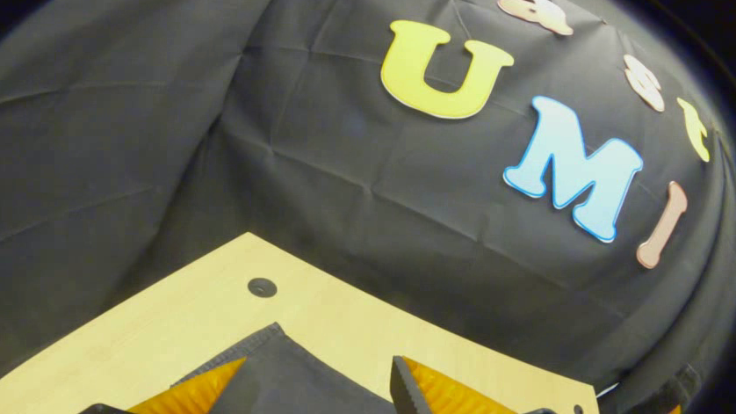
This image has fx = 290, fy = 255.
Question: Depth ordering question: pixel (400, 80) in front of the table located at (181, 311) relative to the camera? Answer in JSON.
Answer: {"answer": false}

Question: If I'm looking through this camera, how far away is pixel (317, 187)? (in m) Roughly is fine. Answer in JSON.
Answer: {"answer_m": 0.83}

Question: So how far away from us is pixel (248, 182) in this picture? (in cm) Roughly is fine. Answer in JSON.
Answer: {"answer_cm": 96}

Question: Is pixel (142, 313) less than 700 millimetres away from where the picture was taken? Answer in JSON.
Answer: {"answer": true}

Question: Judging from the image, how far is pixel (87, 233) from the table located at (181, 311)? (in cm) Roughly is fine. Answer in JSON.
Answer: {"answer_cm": 63}

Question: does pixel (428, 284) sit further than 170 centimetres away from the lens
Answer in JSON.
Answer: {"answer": false}

